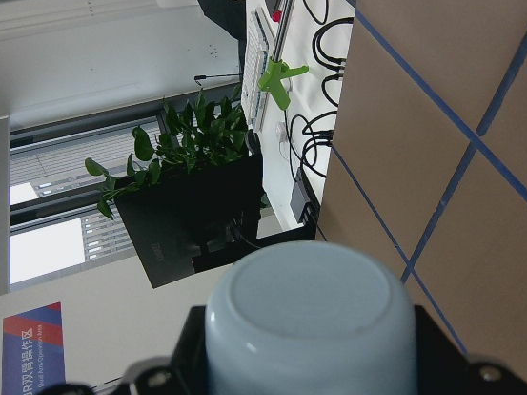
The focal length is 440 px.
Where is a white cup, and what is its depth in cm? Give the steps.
Location: (308, 318)
Opposite edges: (206, 318), (414, 318)
Span in the image = 414 - 206 = 208 px
Real span ≈ 5.5 cm
Depth = focal length * real span / span in the image = 440 * 5.5 / 208 = 11.6 cm
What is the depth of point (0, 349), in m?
2.236
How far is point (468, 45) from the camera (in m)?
0.391
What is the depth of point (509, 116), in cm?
36.9
